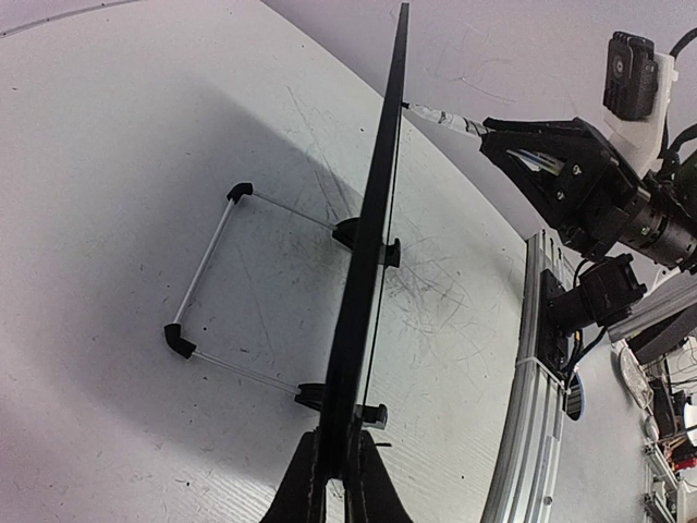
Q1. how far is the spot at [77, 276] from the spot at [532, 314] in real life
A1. In the real scene, the spot at [532, 314] and the spot at [77, 276] are separated by 53.6 cm, point to point.

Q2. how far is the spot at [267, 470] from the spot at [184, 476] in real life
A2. In the real scene, the spot at [184, 476] and the spot at [267, 470] are separated by 5.6 cm, point to point.

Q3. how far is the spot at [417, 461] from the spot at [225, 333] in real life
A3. In the real scene, the spot at [225, 333] and the spot at [417, 461] are separated by 19.2 cm, point to point.

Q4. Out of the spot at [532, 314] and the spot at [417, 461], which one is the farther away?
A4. Of the spot at [532, 314] and the spot at [417, 461], the one with the larger depth is the spot at [532, 314].

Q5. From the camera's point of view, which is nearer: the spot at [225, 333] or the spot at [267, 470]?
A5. In this photo, of the spot at [225, 333] and the spot at [267, 470], the one closer to the camera is the spot at [267, 470].

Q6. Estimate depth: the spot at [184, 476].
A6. Relative to the camera, the spot at [184, 476] sits at a depth of 18.6 cm.

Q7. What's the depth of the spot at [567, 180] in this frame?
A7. From where the picture was taken, the spot at [567, 180] is about 20.8 cm away.

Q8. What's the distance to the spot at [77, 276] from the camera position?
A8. The camera sees the spot at [77, 276] at a depth of 20.8 cm.

